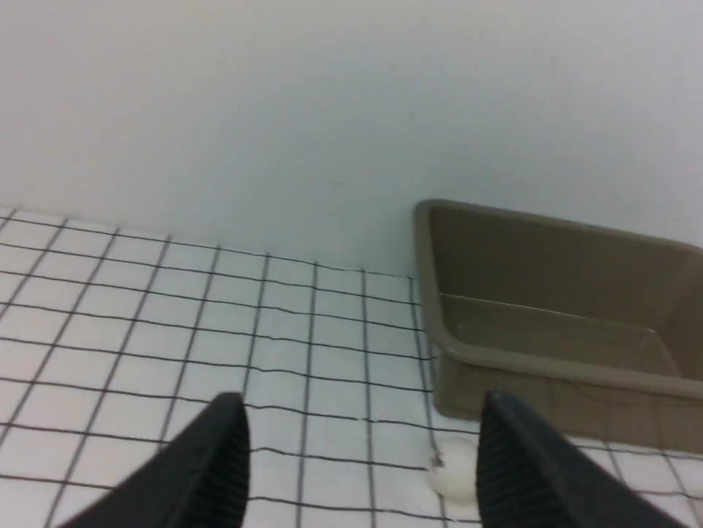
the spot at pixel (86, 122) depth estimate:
60 centimeters
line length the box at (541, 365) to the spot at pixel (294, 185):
30 centimeters
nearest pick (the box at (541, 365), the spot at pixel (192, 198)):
the box at (541, 365)
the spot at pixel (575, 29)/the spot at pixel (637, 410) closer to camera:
the spot at pixel (637, 410)
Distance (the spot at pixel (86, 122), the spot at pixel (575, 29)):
43 centimeters
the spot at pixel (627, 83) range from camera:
56 centimeters
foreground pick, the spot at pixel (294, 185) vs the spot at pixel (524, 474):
the spot at pixel (524, 474)
